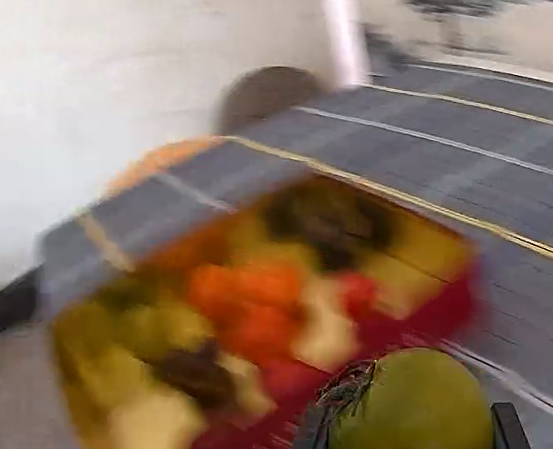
- What's the depth of pixel column 419, row 160 in this frame? A rough figure will do. Tell me briefly.
- Pixel column 419, row 160 lies at roughly 19 inches from the camera.
- How far is pixel column 345, row 187 from me, looking through this camera? A rough figure will do. Tell me briefly.
- Pixel column 345, row 187 is at a depth of 15 inches.
- How far is pixel column 419, row 160 from pixel column 550, row 233? A rough figure will do. Tell me briefly.
- As the crow flies, pixel column 419, row 160 to pixel column 550, row 233 is 7 inches.
- What's the camera's distance to pixel column 221, row 314? A rough figure will do. Tell me briefly.
- The estimated depth of pixel column 221, row 314 from the camera is 14 inches.
- Give me the depth of pixel column 419, row 114. A rough figure will do. Tell me briefly.
- Seen from the camera, pixel column 419, row 114 lies at a depth of 23 inches.
